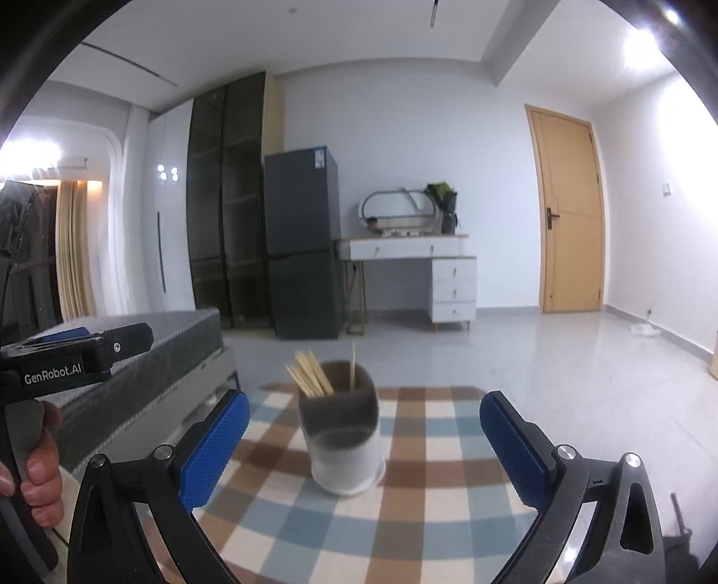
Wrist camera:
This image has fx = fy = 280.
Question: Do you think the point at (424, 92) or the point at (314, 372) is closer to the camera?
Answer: The point at (314, 372).

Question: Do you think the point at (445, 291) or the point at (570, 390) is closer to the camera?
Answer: The point at (570, 390).

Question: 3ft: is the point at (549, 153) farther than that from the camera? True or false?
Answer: True.

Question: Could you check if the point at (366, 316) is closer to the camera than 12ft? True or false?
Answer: True.

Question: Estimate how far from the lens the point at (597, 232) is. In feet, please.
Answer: 7.0ft.

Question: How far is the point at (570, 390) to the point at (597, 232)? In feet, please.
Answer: 7.2ft.

